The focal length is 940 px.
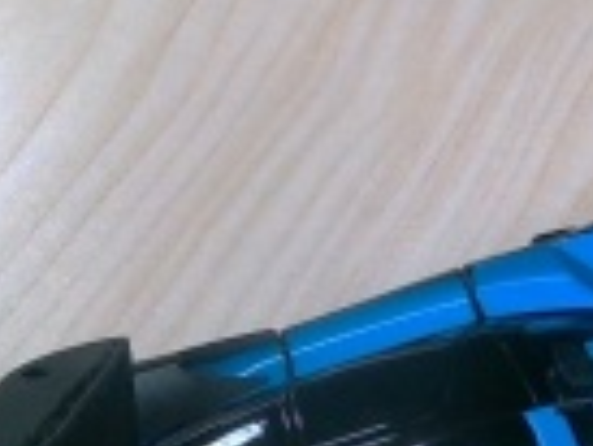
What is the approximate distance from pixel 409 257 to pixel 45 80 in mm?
81

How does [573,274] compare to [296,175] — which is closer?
[573,274]

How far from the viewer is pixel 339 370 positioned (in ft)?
0.361

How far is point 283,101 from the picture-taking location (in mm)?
173

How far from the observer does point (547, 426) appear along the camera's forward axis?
0.095 metres

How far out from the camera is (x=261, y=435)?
4.02 inches

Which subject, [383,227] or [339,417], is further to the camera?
[383,227]

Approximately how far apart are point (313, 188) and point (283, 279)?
0.018 m

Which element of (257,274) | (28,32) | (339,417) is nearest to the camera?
(339,417)

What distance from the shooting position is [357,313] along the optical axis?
12.0cm

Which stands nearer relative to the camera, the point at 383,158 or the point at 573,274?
the point at 573,274

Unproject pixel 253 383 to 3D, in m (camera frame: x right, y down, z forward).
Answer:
(-0.005, 0.019, 0.112)

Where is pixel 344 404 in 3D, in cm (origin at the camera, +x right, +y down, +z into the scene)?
(0.5, 2.0, 10.3)

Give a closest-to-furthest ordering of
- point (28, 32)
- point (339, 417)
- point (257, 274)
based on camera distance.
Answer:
point (339, 417)
point (257, 274)
point (28, 32)

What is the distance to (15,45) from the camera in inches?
7.61

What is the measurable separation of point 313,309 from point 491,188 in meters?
0.036

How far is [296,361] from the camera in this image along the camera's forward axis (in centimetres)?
11.5

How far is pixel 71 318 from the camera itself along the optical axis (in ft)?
0.507

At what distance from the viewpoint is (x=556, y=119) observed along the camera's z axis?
6.34 inches

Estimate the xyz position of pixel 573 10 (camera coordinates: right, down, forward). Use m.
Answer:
(0.051, -0.039, 0.175)

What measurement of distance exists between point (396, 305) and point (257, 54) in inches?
3.04
